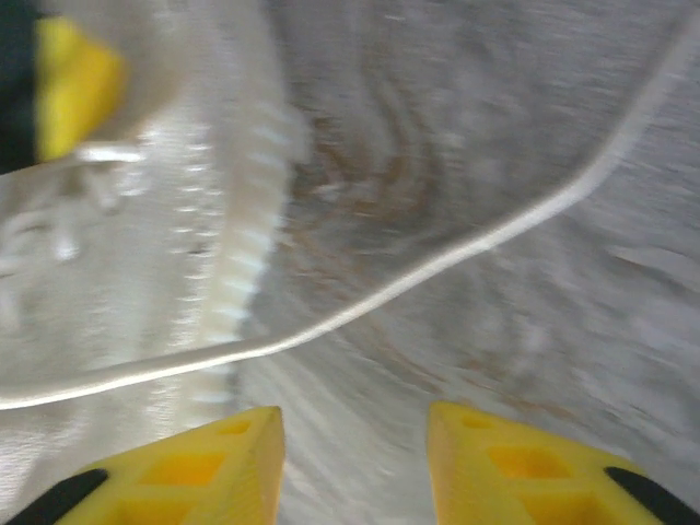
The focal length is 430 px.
Query: What's the straight-line gap from fingertip to the crossed lacing (inches)? Reply in plain English.
Result: Around 3.7 inches, I'd say.
Query: What's the straight-line gap from fingertip to the sneaker (inches)? Reply in plain English.
Result: Around 3.0 inches, I'd say.
